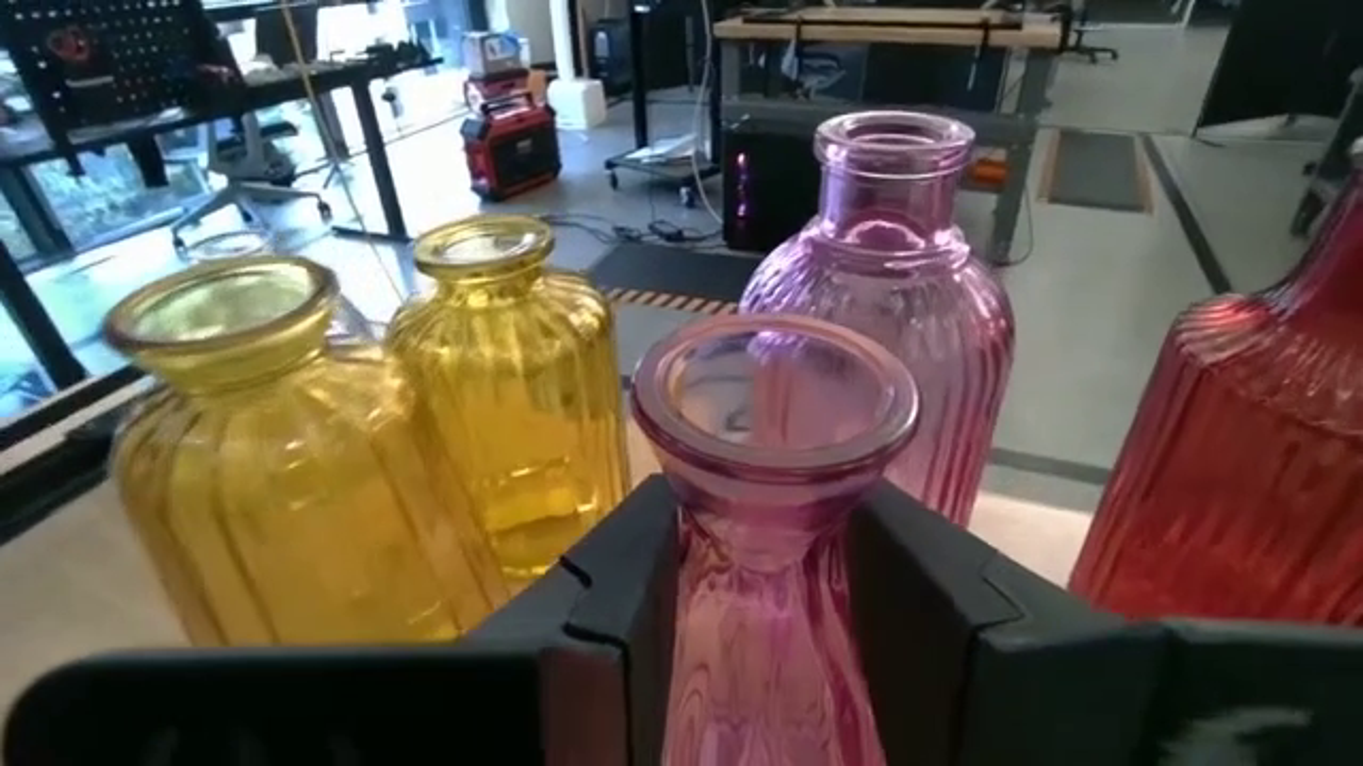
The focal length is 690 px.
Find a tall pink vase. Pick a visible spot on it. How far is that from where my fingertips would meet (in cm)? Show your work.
Where the fingertips would meet: at (764, 502), depth ≈ 10.9 cm
Tall pink vase: at (878, 273), depth ≈ 13.5 cm
Ahead = object depth - fingertip depth = 13.5 - 10.9 = 2.6 cm
Right of the fingertips ≈ 2.5 cm
Down from the fingertips ≈ -4.0 cm
Total distance = sqrt(ahead^2 + right^2 + down^2) = sqrt(2.6^2 + 2.5^2 + (-4.0)^2) = 5.4 cm
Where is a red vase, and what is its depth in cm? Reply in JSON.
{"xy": [1227, 524], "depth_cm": 13.9}
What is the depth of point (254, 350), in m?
0.114
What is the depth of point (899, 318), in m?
0.133
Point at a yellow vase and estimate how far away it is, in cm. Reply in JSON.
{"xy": [301, 511], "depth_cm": 12.2}
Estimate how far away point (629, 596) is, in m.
0.066
